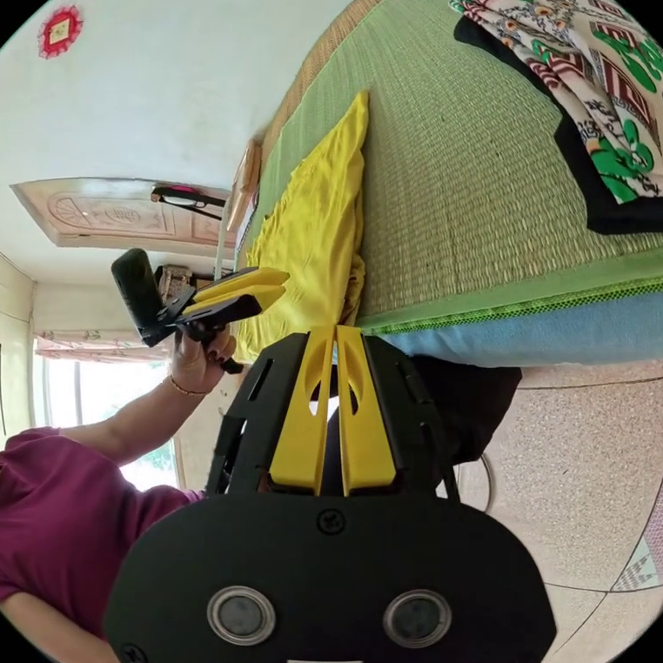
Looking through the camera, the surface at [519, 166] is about 11.5 centimeters away.
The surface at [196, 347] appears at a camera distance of 24.7 centimeters.
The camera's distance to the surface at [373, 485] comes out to 5.9 centimeters.
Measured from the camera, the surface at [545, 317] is 11.6 centimeters away.
